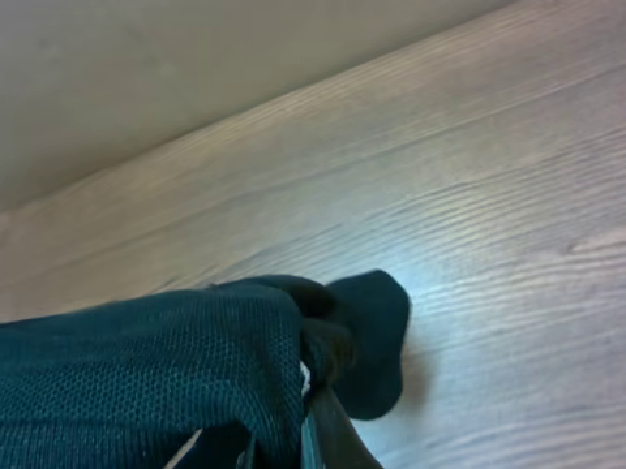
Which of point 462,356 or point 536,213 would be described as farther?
point 536,213

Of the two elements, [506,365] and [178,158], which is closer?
[506,365]

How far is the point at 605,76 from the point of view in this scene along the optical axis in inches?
22.79

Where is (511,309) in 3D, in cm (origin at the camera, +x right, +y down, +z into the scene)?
(22.6, 8.6, 50.4)

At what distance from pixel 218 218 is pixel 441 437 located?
16.38 inches

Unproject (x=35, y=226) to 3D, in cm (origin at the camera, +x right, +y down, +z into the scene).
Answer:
(-51.4, -1.6, 74.0)

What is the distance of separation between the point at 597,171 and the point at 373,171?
269mm

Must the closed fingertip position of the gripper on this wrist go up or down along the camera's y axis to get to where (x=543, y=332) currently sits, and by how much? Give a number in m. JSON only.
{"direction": "down", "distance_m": 0.074}

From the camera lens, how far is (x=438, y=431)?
0.477 metres

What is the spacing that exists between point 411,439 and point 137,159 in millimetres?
614

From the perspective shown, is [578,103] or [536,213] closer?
[536,213]

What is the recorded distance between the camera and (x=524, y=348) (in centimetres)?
48.7

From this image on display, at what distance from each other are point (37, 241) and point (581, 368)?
0.832 m

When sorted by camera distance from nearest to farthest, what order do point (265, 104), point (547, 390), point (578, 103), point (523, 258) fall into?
point (547, 390), point (523, 258), point (578, 103), point (265, 104)

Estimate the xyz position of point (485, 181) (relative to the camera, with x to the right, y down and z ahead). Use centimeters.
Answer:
(22.2, -6.9, 56.6)

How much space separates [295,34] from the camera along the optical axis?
61.2 centimetres

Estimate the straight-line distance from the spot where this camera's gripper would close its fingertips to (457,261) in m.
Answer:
0.480

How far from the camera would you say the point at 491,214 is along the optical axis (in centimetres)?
55.0

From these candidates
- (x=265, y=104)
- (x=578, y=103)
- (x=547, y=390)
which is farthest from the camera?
(x=265, y=104)

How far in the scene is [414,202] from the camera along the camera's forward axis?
1.902 ft

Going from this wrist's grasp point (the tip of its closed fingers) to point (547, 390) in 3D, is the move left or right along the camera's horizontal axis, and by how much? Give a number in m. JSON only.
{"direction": "right", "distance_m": 0.255}

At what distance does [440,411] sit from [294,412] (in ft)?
1.488

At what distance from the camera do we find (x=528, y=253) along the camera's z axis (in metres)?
0.522

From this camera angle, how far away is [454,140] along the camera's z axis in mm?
598

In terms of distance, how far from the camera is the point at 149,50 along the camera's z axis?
1.839 ft

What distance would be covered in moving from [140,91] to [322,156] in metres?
0.294

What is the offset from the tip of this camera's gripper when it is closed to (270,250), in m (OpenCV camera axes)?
(-0.054, -0.011, 0.510)
